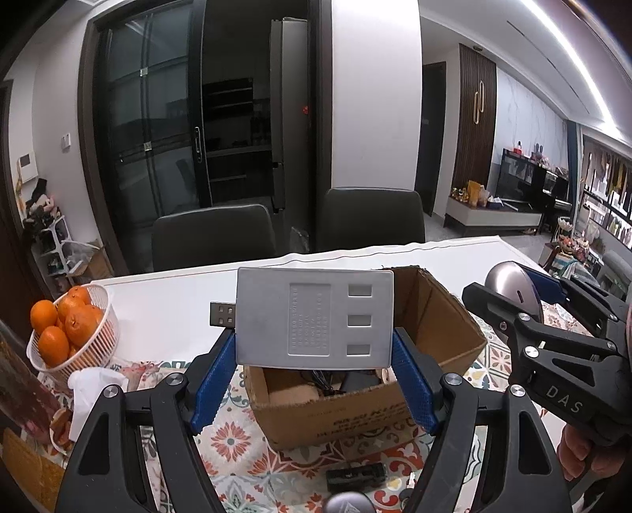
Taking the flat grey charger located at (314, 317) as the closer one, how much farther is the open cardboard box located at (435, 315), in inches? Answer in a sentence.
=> Relative to the flat grey charger located at (314, 317), the open cardboard box located at (435, 315) is further back by 6.7 inches.
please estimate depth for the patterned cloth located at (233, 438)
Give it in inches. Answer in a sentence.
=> The patterned cloth located at (233, 438) has a depth from the camera of 9.6 inches.
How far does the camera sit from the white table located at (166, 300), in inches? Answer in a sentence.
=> The white table located at (166, 300) lies at roughly 18.3 inches from the camera.
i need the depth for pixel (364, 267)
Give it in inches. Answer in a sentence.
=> From where the picture was taken, pixel (364, 267) is about 22.4 inches away.
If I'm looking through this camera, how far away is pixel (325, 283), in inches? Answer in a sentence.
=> The camera is separated from pixel (325, 283) by 4.4 inches.
